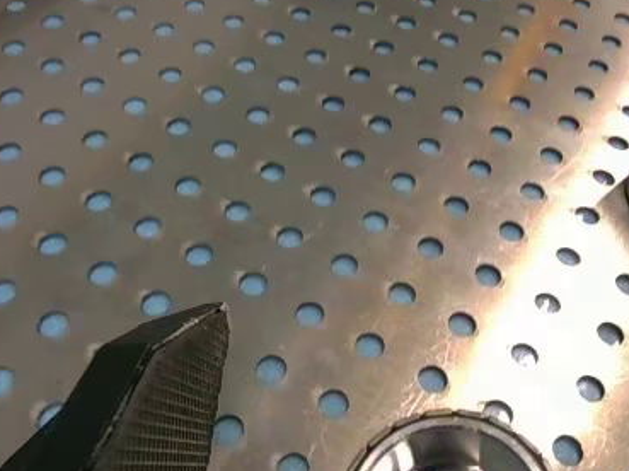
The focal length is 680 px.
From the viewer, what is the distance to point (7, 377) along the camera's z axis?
0.154 meters

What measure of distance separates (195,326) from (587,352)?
0.098 m

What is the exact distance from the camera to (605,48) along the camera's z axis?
214 mm

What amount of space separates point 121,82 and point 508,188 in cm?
11.9

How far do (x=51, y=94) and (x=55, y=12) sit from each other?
40 millimetres

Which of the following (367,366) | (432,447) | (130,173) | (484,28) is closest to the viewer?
(432,447)

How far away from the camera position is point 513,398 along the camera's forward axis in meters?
0.145

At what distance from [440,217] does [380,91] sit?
0.050 meters

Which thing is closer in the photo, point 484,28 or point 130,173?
point 130,173

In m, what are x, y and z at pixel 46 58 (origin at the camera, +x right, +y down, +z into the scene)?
(-0.082, -0.055, 0.215)

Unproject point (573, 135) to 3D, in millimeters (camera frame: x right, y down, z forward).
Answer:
(77, -29, 191)

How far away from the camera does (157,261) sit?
0.556 feet

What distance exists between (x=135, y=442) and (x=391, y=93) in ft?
0.491

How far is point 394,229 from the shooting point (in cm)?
17.2

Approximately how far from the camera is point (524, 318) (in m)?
0.157

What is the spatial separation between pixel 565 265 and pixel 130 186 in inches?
4.53

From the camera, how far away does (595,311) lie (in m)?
0.157

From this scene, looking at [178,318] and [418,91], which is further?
[418,91]

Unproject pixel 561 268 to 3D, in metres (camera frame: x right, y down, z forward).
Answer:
(0.063, 0.009, 0.165)

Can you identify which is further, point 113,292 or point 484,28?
point 484,28

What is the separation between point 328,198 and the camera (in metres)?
0.181

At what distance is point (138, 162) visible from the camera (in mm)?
191

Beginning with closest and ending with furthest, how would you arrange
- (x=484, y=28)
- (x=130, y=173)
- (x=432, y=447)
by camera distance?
(x=432, y=447)
(x=130, y=173)
(x=484, y=28)
